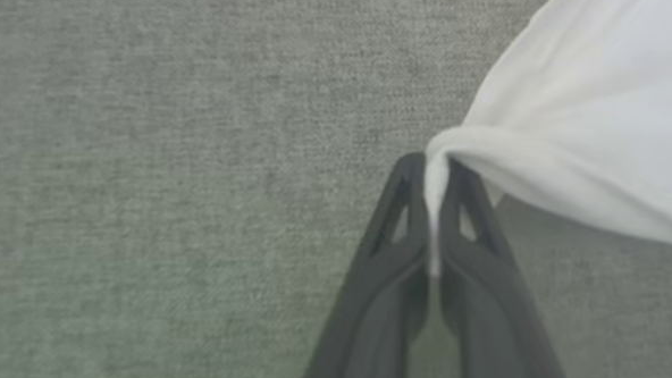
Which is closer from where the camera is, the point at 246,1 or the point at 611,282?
the point at 611,282

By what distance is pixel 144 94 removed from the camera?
0.432ft

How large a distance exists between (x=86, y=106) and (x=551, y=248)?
106mm

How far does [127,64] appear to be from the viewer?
0.439 ft

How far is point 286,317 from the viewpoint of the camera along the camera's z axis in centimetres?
11.9

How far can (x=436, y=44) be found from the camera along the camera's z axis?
0.12 metres

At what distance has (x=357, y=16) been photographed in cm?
12.9

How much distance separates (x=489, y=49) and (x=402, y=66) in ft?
0.07

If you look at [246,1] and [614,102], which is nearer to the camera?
[614,102]

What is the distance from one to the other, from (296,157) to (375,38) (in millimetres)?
33

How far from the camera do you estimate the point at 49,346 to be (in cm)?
12.4

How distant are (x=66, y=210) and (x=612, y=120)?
11.7cm

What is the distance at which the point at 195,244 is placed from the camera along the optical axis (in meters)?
0.12

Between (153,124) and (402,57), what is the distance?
0.185ft

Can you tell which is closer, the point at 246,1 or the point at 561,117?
the point at 561,117

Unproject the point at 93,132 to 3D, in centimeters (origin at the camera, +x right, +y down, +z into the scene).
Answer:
(-5.1, -1.3, 13.1)

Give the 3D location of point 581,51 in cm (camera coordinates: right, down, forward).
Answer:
(5.5, -3.1, 11.4)

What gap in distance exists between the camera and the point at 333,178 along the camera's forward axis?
123mm

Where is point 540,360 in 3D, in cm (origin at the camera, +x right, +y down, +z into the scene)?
(2.3, 2.0, 6.2)

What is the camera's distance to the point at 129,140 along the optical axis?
130 mm
